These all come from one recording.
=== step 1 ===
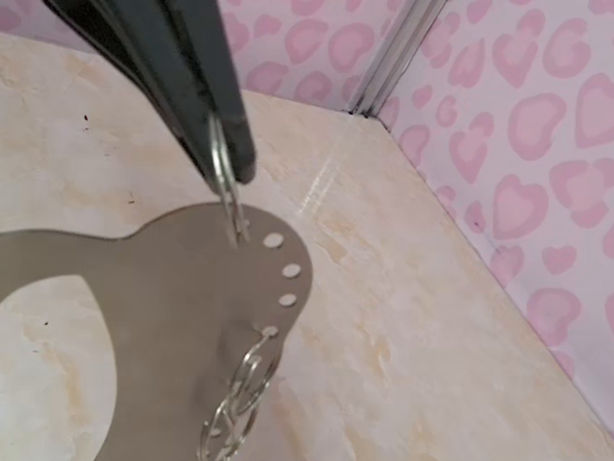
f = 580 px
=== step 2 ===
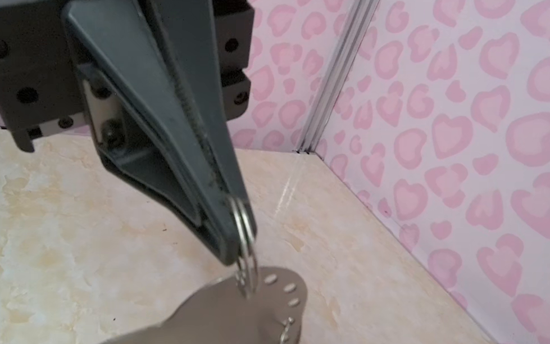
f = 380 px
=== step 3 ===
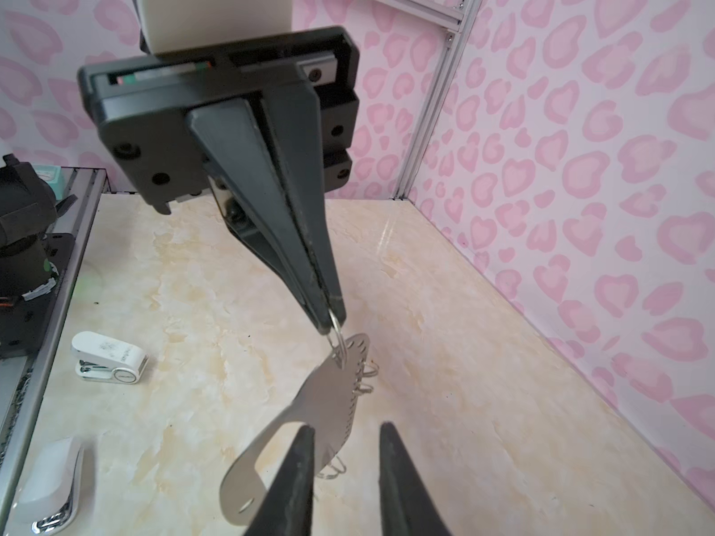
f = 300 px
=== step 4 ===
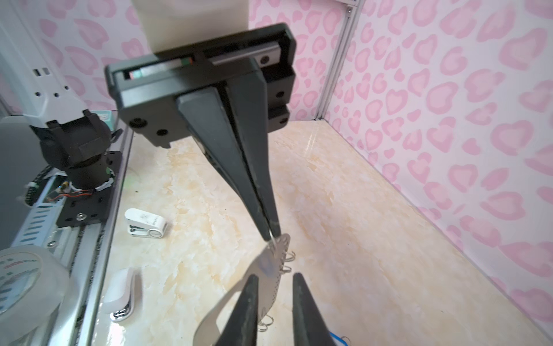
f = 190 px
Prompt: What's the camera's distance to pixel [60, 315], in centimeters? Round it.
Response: Approx. 26 cm.

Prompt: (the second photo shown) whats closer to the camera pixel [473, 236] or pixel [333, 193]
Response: Pixel [473, 236].

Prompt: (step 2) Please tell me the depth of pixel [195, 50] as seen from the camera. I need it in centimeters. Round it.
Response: Approx. 11 cm.

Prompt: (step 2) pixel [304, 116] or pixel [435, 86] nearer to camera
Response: Pixel [435, 86].

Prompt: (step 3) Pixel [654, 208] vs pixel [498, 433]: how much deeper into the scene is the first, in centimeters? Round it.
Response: Approx. 6 cm.

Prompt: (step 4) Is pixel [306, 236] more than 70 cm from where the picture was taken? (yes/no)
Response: No.

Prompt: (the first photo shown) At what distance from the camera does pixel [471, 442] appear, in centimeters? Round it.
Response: Approx. 48 cm.

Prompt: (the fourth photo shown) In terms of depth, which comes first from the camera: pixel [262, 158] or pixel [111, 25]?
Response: Pixel [262, 158].

